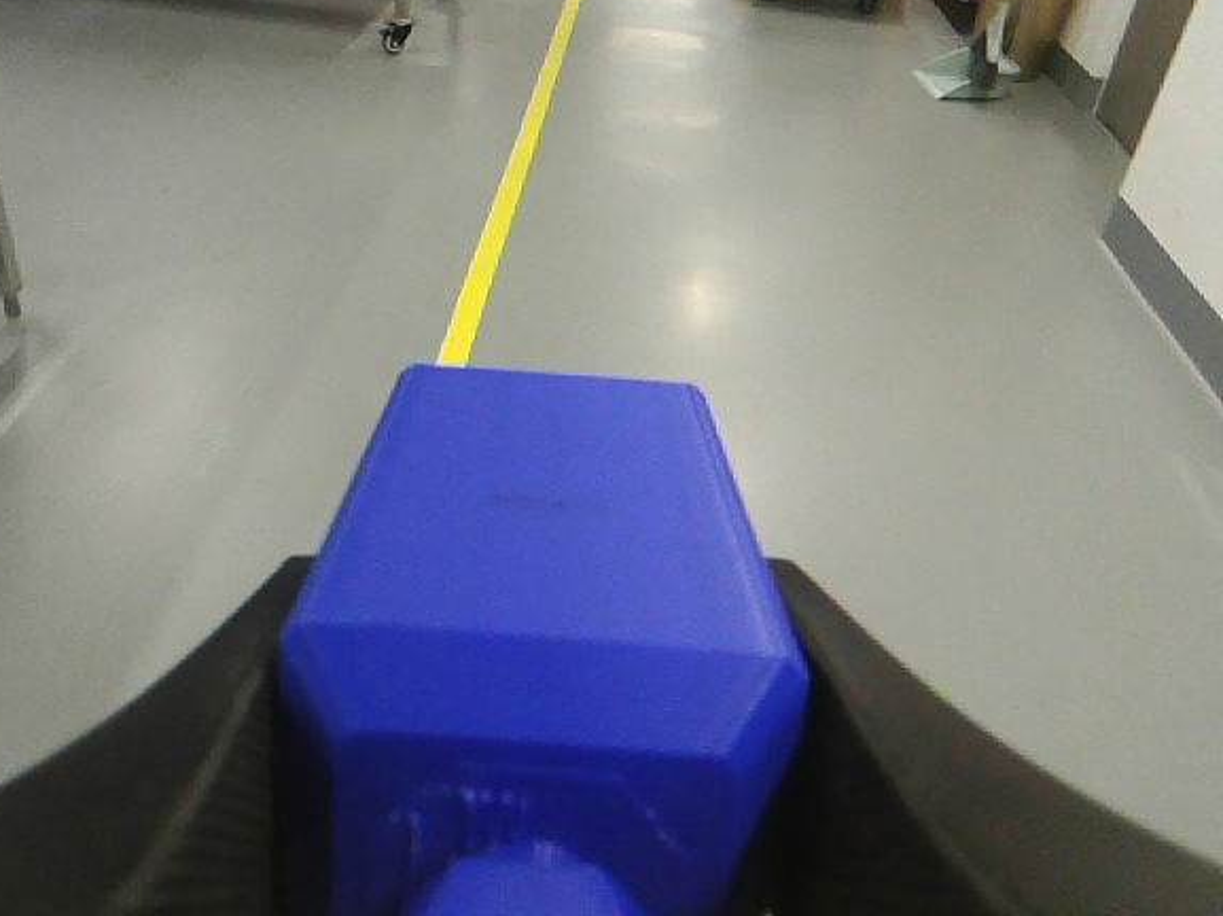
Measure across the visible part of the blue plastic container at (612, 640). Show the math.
True size ≈ 4.7 cm
Edges: (280, 640), (798, 640)
Size in the image = 798 - 280 = 518 px
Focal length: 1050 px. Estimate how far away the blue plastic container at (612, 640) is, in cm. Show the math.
Distance from the camera = focal length × true size / size in the image = 1050 × 4.7 / 518 = 9.5 cm
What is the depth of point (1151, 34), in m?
3.014
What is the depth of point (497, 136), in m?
2.858
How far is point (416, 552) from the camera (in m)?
0.113
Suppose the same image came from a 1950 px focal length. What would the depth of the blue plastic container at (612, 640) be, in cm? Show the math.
Distance from the camera = focal length × true size / size in the image = 1950 × 4.7 / 518 = 17.7 cm
